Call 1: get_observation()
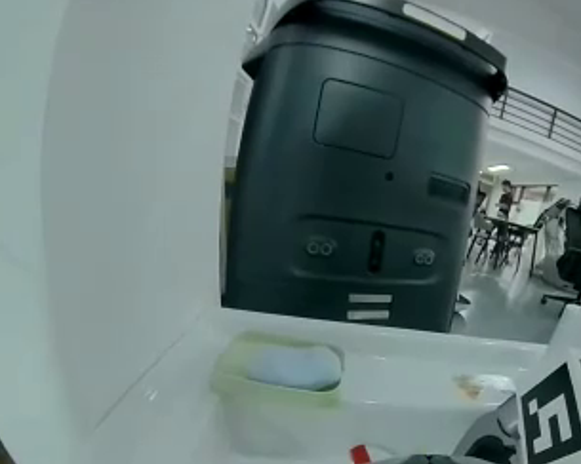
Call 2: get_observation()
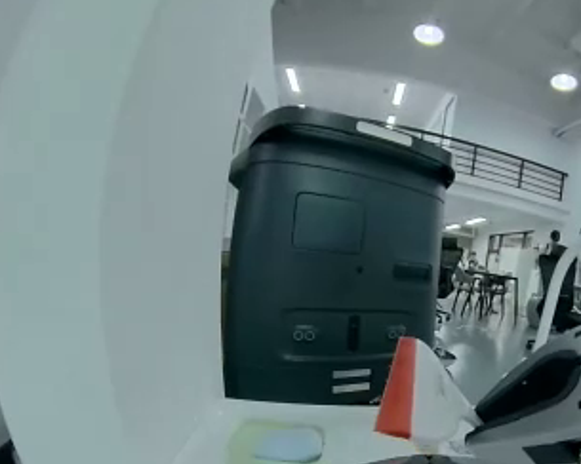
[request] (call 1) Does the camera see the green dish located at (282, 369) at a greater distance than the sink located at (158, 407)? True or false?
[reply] True.
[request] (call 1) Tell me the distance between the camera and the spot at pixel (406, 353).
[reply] 0.290 m.
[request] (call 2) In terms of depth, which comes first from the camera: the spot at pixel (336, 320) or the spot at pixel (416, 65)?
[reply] The spot at pixel (336, 320).
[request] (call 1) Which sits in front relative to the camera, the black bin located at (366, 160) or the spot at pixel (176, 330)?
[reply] The spot at pixel (176, 330).
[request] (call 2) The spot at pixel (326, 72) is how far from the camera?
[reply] 5.548 m.
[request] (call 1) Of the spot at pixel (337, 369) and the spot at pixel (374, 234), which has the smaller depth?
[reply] The spot at pixel (337, 369).
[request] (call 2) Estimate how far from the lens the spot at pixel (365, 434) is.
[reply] 0.323 m.
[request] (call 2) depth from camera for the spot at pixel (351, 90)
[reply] 5.584 m.
